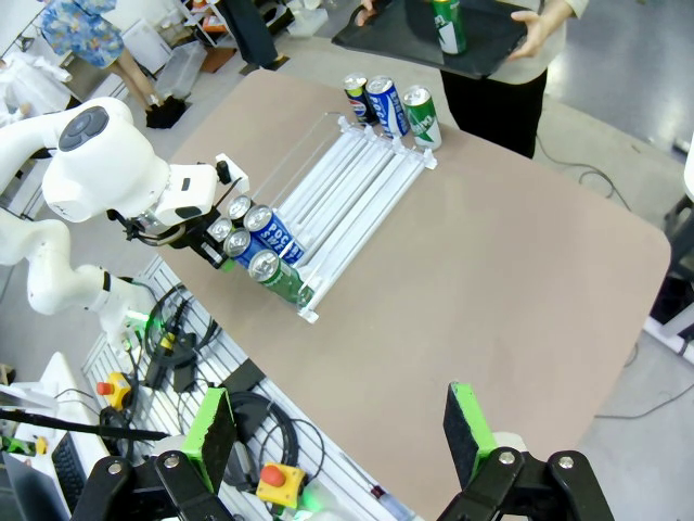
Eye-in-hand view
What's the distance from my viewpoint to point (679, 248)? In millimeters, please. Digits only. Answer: 1091
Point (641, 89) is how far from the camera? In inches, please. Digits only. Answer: 61.3
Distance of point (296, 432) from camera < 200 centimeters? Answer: yes
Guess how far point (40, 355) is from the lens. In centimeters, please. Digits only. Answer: 247.0
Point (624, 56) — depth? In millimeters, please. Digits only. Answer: 1669
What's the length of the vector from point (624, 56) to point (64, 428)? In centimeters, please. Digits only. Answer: 285.7
